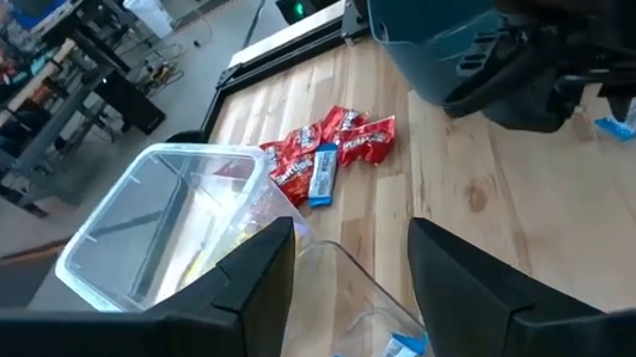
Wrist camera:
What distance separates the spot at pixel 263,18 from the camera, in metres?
~3.692 metres
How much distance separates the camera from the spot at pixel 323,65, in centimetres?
~70.9 centimetres
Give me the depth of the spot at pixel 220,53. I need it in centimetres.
~375.3 centimetres
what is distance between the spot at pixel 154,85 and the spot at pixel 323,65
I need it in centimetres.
~400.4 centimetres
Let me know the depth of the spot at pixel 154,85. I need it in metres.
~4.199 metres
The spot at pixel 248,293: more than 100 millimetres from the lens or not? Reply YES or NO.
NO
